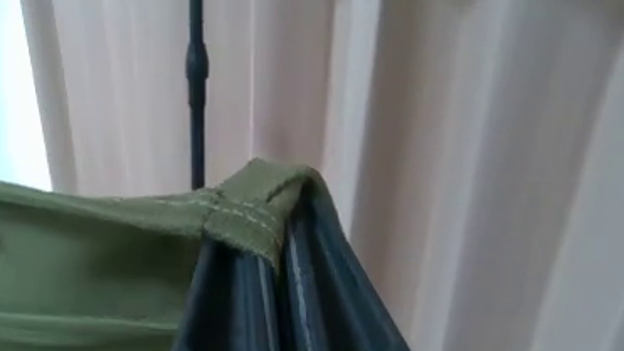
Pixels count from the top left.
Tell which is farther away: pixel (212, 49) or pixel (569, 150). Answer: pixel (212, 49)
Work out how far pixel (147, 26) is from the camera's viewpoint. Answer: 1.185 meters
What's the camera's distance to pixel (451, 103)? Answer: 0.723 meters
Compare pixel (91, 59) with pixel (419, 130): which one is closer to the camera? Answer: pixel (419, 130)
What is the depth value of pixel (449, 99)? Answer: 0.728 meters
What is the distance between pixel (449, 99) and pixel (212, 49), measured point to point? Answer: 0.480 meters
